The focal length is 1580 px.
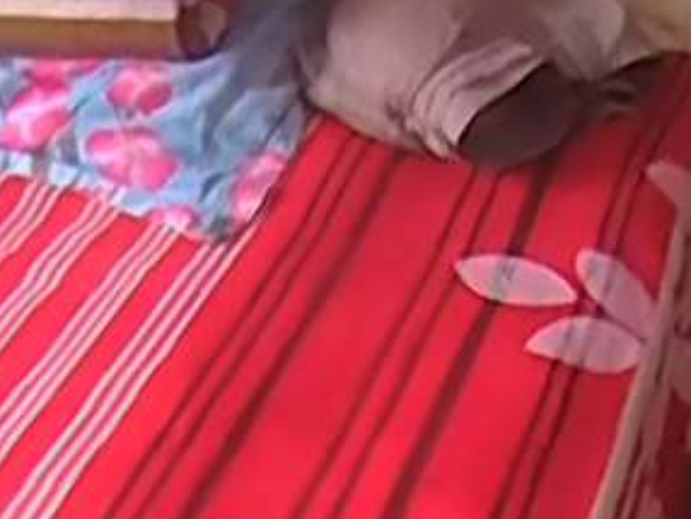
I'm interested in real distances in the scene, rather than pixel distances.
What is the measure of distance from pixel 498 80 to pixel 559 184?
2.56 inches

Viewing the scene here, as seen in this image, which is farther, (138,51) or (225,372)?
(138,51)

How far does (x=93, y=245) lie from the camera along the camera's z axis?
0.831 metres

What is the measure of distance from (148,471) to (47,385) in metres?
0.087

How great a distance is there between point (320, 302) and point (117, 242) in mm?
143

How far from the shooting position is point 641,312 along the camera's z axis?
781mm

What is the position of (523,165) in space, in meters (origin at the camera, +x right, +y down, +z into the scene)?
(0.097, -0.052, 0.872)

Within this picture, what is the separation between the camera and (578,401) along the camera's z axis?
730 millimetres

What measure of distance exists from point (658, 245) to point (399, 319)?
153mm

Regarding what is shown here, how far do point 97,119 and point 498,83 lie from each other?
223 mm

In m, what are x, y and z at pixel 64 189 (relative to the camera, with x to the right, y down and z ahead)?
(-0.157, -0.039, 0.874)

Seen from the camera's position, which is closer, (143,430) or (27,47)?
(143,430)

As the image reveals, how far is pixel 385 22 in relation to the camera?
0.886m

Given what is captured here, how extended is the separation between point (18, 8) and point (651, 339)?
0.398 meters

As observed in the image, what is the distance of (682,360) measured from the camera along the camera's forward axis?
2.780ft

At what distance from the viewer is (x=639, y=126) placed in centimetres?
91.3

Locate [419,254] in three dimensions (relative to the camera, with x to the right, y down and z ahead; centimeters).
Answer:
(3.6, -0.2, 78.5)

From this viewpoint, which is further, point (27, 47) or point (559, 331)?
point (27, 47)

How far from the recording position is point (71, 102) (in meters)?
0.889

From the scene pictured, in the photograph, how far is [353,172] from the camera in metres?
0.823

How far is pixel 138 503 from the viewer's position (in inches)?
26.02
